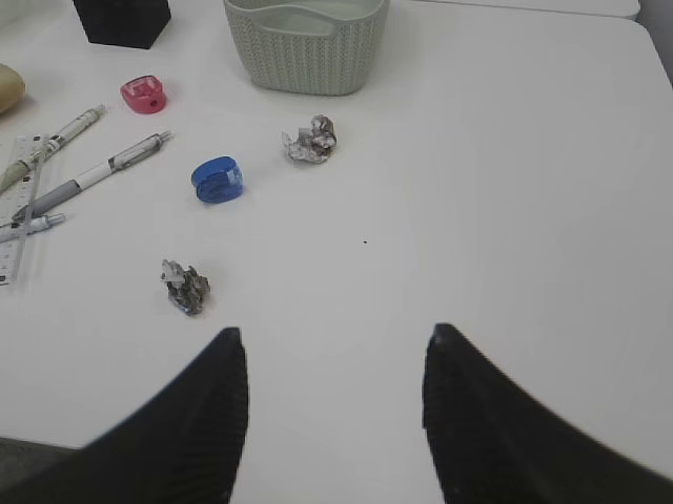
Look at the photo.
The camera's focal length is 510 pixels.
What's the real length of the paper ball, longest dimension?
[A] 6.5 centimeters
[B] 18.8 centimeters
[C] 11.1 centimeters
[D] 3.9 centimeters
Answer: D
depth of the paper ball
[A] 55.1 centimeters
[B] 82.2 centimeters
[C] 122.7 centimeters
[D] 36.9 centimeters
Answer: D
